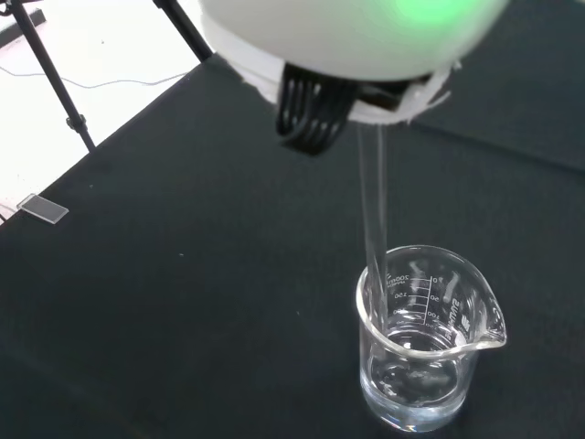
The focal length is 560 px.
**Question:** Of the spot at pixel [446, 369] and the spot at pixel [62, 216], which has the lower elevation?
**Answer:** the spot at pixel [62, 216]

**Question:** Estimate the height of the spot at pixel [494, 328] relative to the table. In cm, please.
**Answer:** approximately 8.7 centimetres

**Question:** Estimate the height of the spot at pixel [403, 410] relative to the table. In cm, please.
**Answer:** approximately 2.7 centimetres

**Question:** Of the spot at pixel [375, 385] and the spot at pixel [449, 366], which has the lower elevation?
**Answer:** the spot at pixel [375, 385]

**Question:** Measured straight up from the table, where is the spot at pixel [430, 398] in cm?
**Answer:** approximately 4.3 centimetres

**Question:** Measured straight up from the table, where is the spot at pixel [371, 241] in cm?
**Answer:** approximately 0.0 centimetres

